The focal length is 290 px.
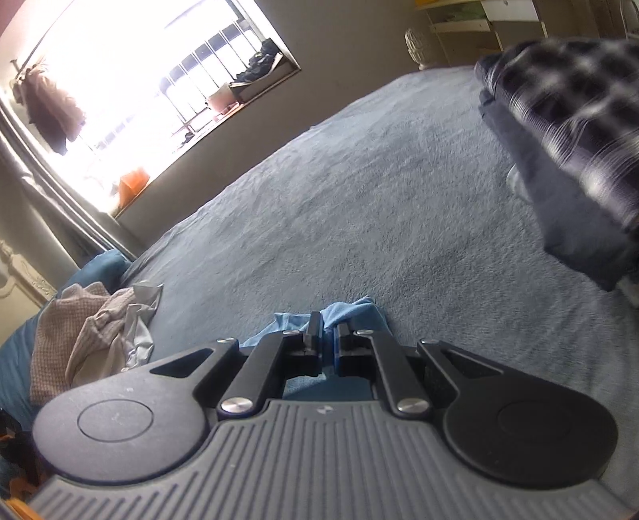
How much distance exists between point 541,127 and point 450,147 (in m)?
0.26

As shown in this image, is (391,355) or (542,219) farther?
(542,219)

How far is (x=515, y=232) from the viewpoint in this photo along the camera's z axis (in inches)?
10.97

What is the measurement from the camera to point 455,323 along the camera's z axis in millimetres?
255

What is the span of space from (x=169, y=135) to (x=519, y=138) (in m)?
2.43

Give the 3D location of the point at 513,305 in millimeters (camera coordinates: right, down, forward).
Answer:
(171, 49, 231)

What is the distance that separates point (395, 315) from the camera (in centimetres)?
29.9

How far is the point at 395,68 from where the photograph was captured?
1395mm

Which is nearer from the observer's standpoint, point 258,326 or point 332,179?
point 258,326

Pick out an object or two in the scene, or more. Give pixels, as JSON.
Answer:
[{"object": "blue T-shirt", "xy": [352, 312]}]

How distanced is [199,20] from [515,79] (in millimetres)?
2359

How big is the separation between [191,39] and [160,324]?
2162 millimetres

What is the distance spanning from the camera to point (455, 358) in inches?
3.01

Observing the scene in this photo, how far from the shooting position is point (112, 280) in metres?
0.91

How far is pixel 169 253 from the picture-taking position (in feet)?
2.73

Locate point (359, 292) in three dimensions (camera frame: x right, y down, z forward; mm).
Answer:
(40, 48, 348)

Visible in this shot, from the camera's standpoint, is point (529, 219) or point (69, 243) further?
point (69, 243)

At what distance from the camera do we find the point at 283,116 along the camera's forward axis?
1.47 m
